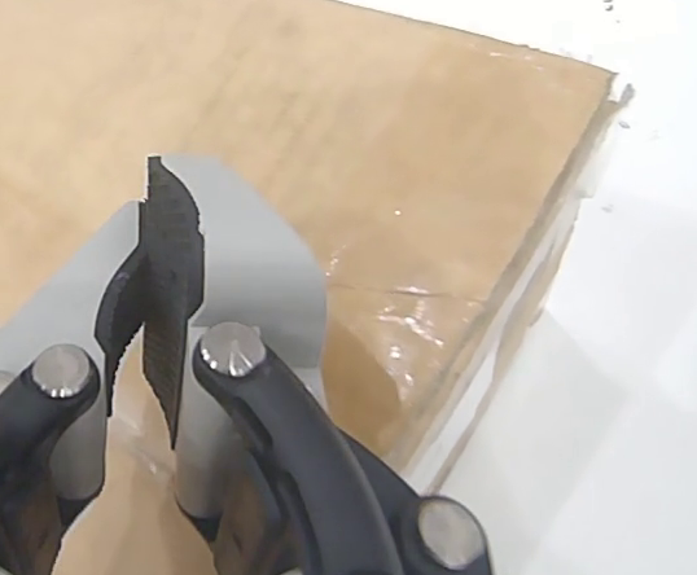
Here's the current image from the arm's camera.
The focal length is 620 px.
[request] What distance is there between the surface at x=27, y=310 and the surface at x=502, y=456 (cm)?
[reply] 22.3 cm
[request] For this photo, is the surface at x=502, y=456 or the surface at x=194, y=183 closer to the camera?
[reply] the surface at x=194, y=183
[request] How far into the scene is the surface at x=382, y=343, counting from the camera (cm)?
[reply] 12.7 cm
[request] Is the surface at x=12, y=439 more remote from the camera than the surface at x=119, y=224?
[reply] no
